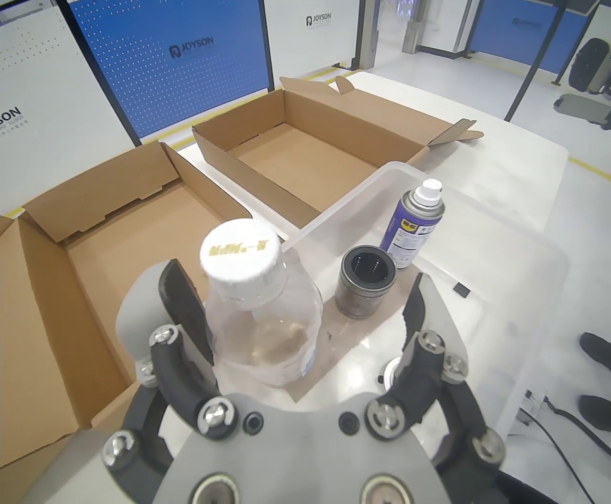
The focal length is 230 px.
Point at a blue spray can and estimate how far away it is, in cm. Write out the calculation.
Location: (412, 224)
Edge pixels: (395, 209), (431, 233)
Size in pixels = √((431 − 395)² + (233 − 209)²) = 43 px
Physical size ≈ 4.2 cm
Distance from the camera = focal length × physical size / size in pixels = 230 × 4.2 / 43 = 22.5 cm
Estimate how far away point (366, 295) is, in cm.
20.6
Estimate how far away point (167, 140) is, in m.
2.014
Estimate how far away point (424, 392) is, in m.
0.069
